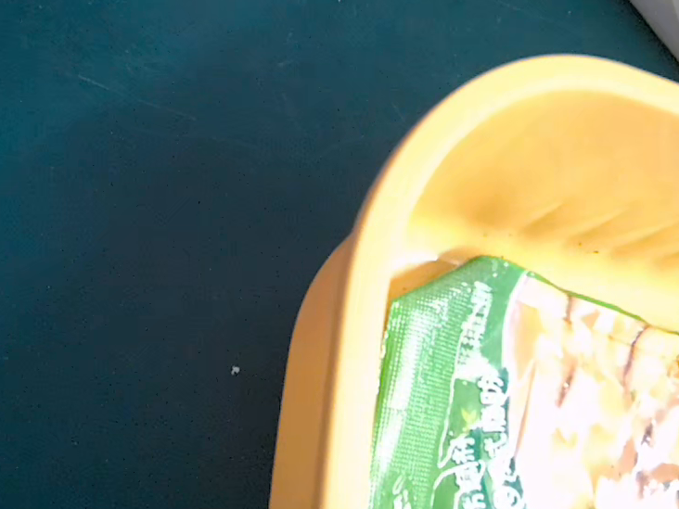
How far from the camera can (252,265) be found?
7.04 inches

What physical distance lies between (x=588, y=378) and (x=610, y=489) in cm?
2.4

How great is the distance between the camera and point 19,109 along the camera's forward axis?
0.171 metres

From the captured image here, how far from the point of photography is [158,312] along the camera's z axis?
16.9 cm

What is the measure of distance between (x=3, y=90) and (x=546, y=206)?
148mm

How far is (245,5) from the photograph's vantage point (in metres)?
0.196

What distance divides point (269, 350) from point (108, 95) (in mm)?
83

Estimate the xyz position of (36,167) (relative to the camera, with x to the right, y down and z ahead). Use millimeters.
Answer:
(-83, -22, 169)

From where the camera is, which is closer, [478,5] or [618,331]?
[618,331]

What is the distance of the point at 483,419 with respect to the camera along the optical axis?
0.141 metres

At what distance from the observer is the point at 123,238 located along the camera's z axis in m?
0.171

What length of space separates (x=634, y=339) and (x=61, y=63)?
171 mm

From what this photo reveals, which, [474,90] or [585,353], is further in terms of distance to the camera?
[585,353]

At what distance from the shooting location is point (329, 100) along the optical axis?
19.7 centimetres

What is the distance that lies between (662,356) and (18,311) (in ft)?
0.544

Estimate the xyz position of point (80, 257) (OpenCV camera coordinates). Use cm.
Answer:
(-7.0, 0.1, 16.7)

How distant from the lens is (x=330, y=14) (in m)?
0.204

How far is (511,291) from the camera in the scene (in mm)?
148

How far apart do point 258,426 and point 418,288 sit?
60 mm

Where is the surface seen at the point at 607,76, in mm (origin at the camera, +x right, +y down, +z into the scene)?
(47, -29, 109)

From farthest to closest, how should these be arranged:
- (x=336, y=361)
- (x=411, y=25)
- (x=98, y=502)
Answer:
(x=411, y=25)
(x=98, y=502)
(x=336, y=361)

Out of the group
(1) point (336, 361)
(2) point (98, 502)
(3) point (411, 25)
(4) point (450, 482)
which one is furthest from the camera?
(3) point (411, 25)
